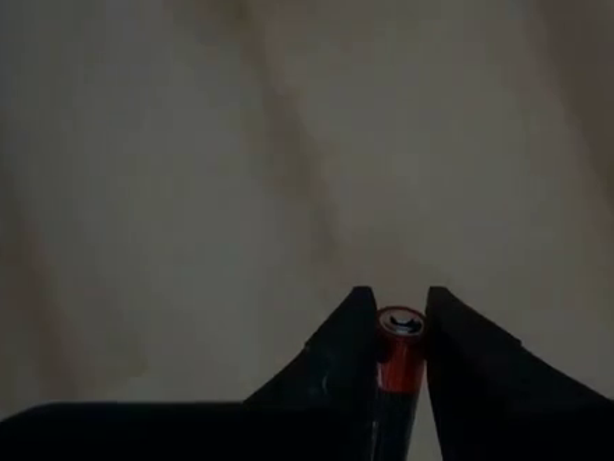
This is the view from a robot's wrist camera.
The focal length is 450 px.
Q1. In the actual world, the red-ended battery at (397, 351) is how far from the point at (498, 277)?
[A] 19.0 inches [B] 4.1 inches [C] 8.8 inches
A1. B

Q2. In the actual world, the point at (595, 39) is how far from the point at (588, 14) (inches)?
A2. 0.4 inches

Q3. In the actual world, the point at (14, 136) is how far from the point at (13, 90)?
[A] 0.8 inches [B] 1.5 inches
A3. A

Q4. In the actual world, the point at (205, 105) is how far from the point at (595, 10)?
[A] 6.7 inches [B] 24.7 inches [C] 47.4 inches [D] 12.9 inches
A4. A

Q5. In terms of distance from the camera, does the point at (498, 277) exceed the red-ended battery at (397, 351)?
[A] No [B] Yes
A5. B

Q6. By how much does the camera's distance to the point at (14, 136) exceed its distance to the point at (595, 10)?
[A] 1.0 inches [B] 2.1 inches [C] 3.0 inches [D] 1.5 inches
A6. D

